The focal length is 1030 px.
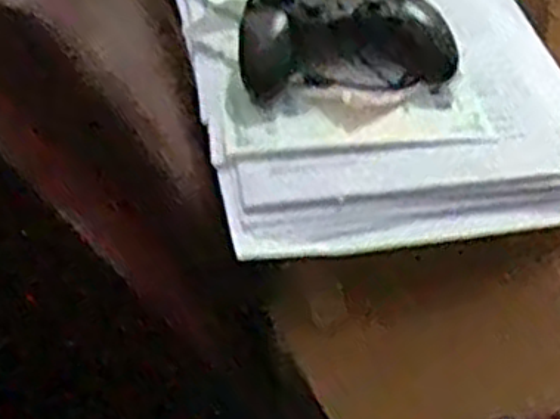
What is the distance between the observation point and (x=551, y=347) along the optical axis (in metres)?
0.850

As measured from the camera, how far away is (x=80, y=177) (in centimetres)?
60.3

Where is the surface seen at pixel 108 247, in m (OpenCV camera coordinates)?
(-0.104, 0.023, 0.641)

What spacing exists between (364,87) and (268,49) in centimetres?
7.0

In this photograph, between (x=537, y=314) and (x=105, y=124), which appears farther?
(x=537, y=314)

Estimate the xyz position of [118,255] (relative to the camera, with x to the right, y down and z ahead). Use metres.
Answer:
(-0.099, 0.029, 0.648)

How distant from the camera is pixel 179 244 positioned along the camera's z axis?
26.50 inches

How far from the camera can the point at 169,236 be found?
0.666m

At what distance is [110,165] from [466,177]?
0.723ft

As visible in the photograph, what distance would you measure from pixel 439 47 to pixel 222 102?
0.160 m

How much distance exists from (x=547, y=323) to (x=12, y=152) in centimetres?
48.0

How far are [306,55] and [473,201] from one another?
0.160m

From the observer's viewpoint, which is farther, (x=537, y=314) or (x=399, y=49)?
(x=537, y=314)

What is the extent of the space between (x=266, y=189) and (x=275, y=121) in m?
0.063

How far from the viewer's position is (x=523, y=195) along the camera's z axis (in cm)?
63.8

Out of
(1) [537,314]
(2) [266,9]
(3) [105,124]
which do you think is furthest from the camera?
(1) [537,314]

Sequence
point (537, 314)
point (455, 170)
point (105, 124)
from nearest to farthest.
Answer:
point (105, 124)
point (455, 170)
point (537, 314)

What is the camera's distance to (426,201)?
0.634 meters

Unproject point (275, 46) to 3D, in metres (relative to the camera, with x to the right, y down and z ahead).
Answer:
(-0.003, -0.112, 0.705)

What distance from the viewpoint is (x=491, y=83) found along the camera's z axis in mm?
709

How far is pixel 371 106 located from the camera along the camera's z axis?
0.689m

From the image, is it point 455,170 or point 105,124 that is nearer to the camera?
point 105,124

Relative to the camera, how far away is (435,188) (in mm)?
644
